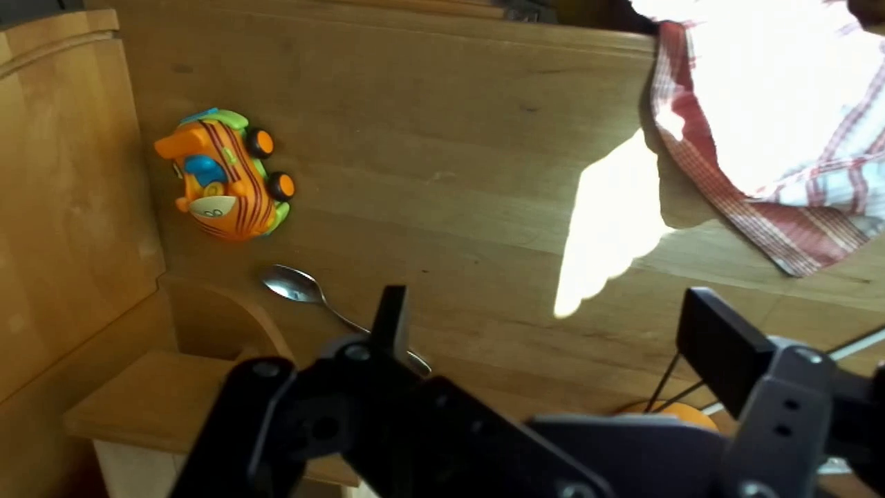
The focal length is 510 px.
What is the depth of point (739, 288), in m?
0.453
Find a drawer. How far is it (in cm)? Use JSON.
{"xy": [138, 398], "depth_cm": 36.0}
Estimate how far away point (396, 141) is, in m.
0.455
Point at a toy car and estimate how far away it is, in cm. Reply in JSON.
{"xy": [231, 180], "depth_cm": 44.5}
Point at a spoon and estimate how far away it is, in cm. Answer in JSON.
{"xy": [294, 283], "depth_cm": 53.1}
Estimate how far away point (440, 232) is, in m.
0.486
